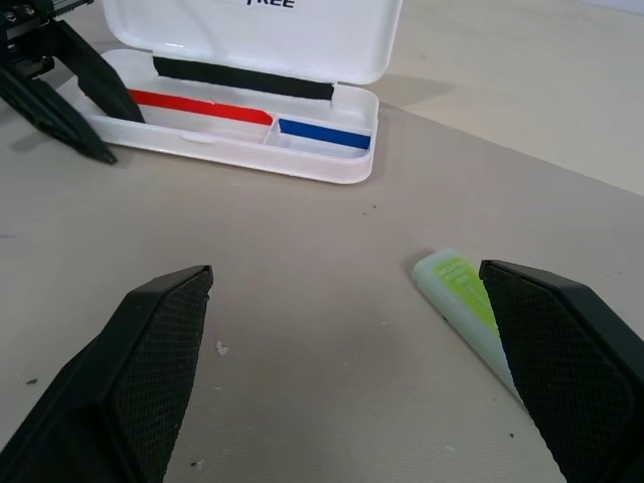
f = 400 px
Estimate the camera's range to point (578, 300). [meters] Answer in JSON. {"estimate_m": 0.071}
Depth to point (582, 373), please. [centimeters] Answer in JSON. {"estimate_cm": 6.5}
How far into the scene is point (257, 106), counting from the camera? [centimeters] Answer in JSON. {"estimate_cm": 29.8}
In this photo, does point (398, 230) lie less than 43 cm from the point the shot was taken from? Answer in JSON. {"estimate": true}
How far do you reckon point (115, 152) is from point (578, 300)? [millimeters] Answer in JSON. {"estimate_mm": 259}
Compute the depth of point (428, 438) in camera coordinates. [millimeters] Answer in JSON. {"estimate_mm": 148}
